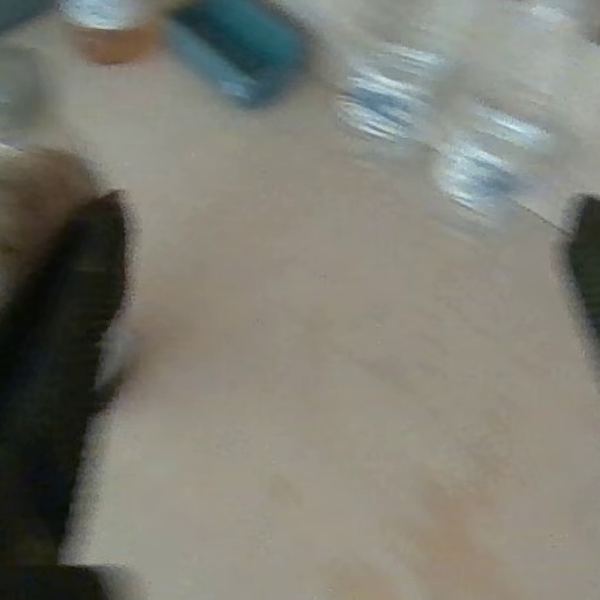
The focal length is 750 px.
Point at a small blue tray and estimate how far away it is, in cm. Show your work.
Location: (236, 41)
Edges: (207, 80), (266, 1)
Span in pixels = √((266 − 207)² + (80 − 1)²) = 99 px
Physical span ≈ 8.3 cm
Distance from the camera = focal length × physical span ÷ span in pixels = 750 × 8.3 ÷ 99 = 62.9 cm
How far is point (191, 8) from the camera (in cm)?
62.5
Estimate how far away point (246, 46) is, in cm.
62.5
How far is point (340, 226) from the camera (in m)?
0.534
